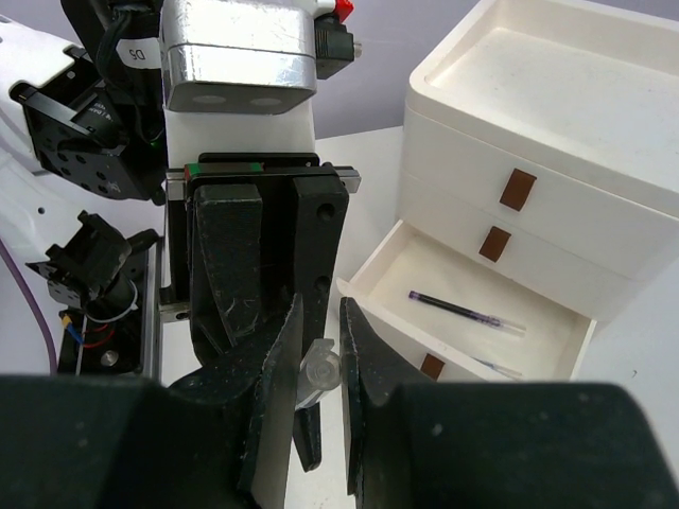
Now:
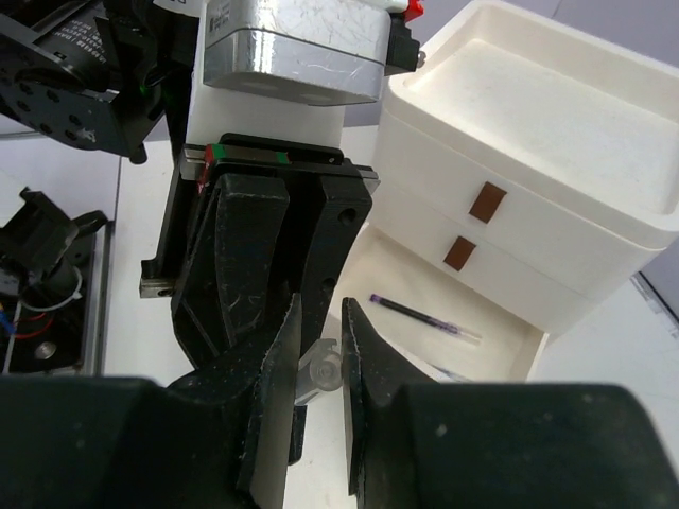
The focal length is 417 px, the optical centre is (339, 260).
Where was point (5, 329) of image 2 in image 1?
[75, 339]
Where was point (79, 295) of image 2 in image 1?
[135, 306]
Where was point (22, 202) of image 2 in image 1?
[80, 224]
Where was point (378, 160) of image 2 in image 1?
[405, 160]
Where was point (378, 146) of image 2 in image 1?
[404, 147]
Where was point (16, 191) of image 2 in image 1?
[75, 214]
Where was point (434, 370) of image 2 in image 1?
[478, 364]
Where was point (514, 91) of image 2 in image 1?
[538, 75]
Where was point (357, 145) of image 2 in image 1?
[389, 146]
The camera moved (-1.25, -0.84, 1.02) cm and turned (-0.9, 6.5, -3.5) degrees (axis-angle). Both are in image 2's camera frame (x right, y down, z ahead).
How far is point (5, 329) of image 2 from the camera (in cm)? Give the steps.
Match in image 1: (75, 339)
Lens distortion: small
With the camera's turn undone = (75, 339) rotated by (0.9, -6.5, 3.5) degrees = (-1, 320)
Disparity in y = 320 - 329 = -9 px, too small to triangulate
Estimated depth: about 44.0 cm
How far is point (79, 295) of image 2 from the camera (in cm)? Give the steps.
Match in image 1: (135, 306)
Lens distortion: small
With the camera's turn undone = (135, 306) rotated by (0.9, -6.5, 3.5) degrees = (71, 287)
Disparity in x = 71 - 79 = -8 px, too small to triangulate
Estimated depth: about 47.0 cm
